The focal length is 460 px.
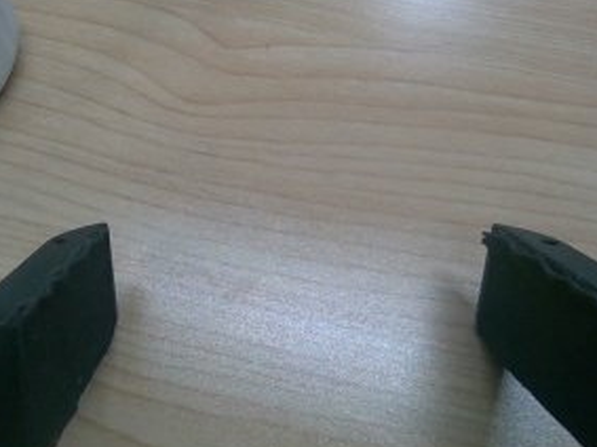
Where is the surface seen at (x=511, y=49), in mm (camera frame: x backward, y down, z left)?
(-151, -55, -67)

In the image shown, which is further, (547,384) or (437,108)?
(437,108)

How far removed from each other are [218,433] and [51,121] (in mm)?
96

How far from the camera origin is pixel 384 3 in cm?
15.8

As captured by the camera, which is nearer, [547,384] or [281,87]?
[547,384]

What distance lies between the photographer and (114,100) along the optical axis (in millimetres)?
130

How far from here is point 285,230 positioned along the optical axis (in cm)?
11.4

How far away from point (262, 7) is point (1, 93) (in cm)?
8.7

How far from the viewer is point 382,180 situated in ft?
0.405

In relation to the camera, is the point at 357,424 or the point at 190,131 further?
the point at 190,131

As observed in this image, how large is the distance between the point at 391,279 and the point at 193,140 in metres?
0.064

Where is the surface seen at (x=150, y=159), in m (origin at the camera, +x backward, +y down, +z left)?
(-0.121, -0.017, 0.040)

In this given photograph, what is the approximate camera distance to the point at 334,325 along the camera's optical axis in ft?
0.340

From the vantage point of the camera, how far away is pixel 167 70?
137mm

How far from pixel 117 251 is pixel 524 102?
122mm

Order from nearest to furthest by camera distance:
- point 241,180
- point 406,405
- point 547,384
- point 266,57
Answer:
point 547,384, point 406,405, point 241,180, point 266,57

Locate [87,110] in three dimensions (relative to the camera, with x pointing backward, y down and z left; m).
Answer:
(-0.127, -0.033, 0.061)

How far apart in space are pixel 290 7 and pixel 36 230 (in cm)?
10.7

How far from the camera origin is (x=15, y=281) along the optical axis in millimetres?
64

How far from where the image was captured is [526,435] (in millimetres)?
97

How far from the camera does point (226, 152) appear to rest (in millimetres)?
124

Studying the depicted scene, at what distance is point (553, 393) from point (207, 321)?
0.215 ft

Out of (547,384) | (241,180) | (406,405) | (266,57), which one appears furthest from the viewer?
(266,57)
